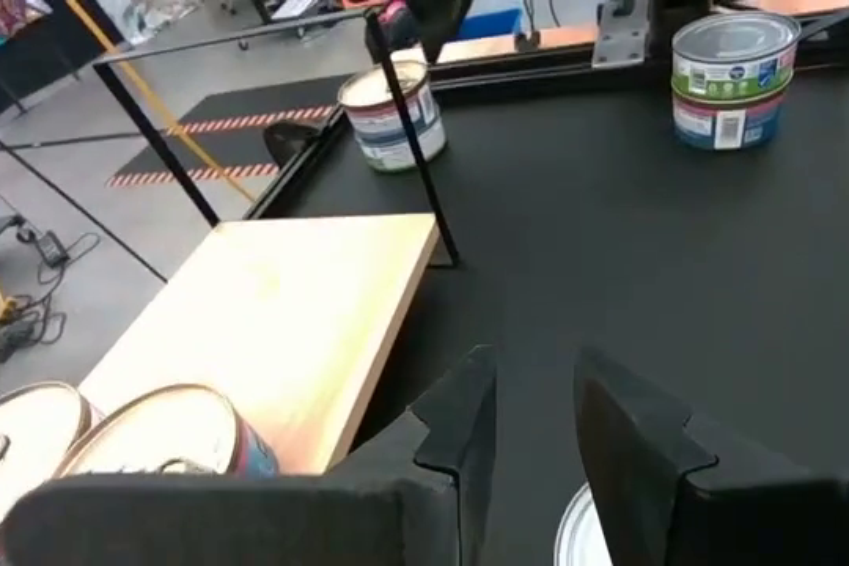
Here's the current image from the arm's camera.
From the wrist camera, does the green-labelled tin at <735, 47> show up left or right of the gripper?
Right
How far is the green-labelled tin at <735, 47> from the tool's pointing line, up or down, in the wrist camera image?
Up: 9.4 centimeters
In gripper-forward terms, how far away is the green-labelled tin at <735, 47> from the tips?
~31.4 centimeters
